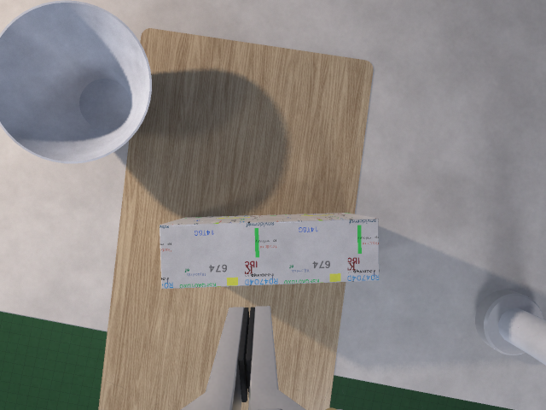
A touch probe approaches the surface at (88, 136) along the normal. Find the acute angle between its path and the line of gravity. 56°
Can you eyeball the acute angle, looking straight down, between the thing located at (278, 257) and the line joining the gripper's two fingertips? 1°
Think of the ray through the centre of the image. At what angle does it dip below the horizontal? 87°
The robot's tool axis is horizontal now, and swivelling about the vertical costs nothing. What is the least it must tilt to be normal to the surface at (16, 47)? 32°
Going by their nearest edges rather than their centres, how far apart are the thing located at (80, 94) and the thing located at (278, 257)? 9.9 cm
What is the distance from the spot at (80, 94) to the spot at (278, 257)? 35.2 cm
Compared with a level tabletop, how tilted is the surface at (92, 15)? 60°
